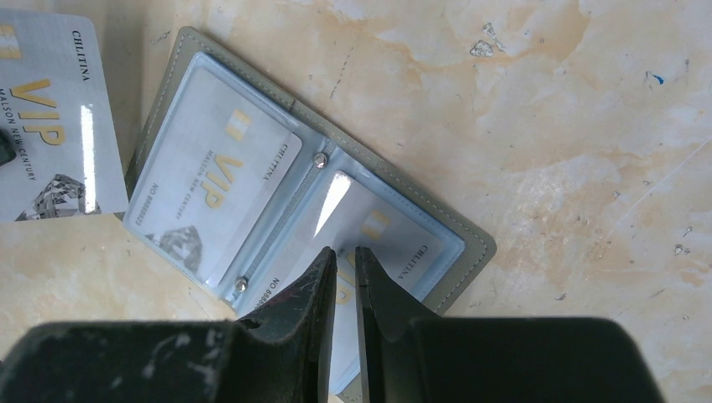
Would a rightward swipe starting at the white VIP card seen at (x=63, y=175), as seen by the camera, head toward the silvery credit card seen at (x=349, y=220)?
Yes
Relative to the grey card holder seen at (x=233, y=138), is the camera's pointing error a rightward one?
Yes
If the silvery credit card seen at (x=349, y=220) had been mistakenly moved to exactly where the white VIP card seen at (x=63, y=175) is, which way would it need to go back in the image, left or right?
Right
